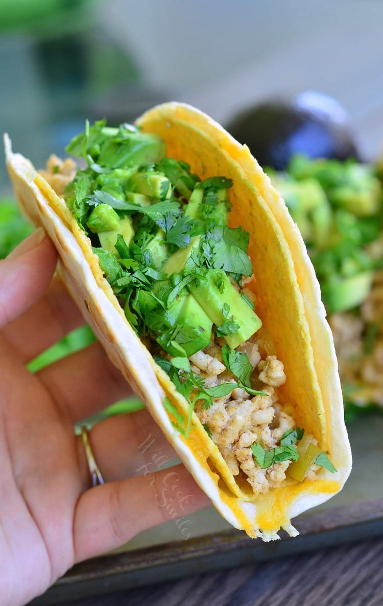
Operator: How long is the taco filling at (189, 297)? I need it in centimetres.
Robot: approx. 12.6 cm
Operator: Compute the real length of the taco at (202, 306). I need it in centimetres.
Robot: approx. 13.5 cm
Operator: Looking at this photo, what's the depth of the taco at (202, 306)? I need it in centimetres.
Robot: approx. 24.5 cm
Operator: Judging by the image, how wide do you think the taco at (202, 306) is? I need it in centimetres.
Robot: approx. 6.7 cm
